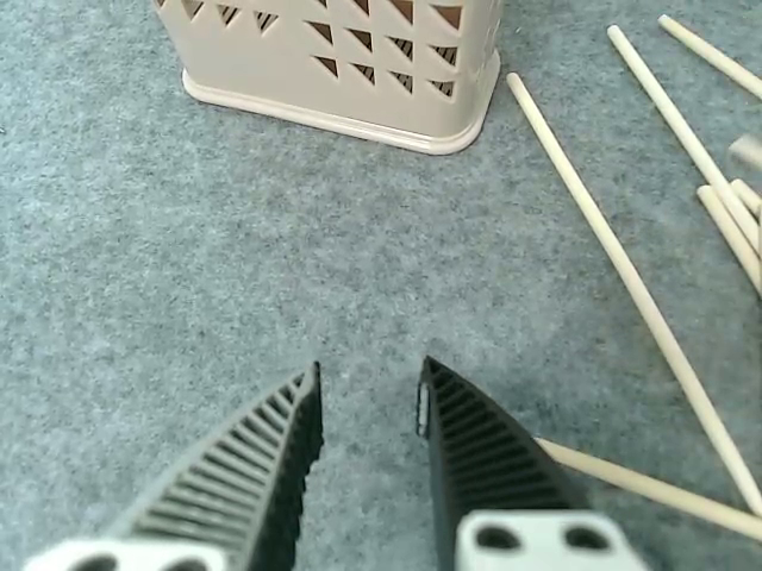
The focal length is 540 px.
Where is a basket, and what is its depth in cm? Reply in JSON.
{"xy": [358, 71], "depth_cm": 21.4}
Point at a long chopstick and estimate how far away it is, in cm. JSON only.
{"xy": [631, 287], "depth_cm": 19.8}
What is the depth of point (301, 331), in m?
0.205
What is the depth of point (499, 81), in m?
0.248
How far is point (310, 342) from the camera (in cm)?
20.3
